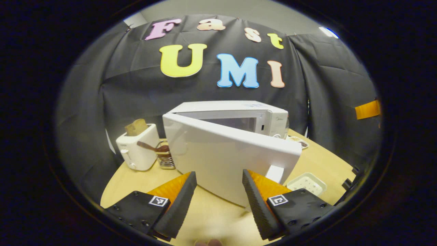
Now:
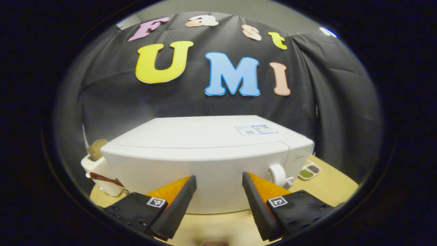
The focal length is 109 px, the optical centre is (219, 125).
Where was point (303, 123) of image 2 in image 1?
[296, 111]
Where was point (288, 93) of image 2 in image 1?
[282, 85]
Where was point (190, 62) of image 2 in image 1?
[205, 61]
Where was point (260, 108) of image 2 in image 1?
[259, 97]
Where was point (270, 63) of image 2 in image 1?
[268, 61]
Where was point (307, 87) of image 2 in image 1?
[299, 81]
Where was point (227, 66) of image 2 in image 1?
[233, 65]
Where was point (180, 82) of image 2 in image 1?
[197, 76]
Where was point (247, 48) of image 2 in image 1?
[249, 49]
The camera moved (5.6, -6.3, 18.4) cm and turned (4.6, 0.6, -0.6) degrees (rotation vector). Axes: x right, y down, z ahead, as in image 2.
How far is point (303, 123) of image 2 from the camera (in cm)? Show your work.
Match in image 1: (296, 111)
Lens distortion: too large to triangulate
Estimated depth ≈ 71.6 cm
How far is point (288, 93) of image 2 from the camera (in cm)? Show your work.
Match in image 1: (282, 85)
Lens distortion: too large to triangulate
Estimated depth ≈ 66.5 cm
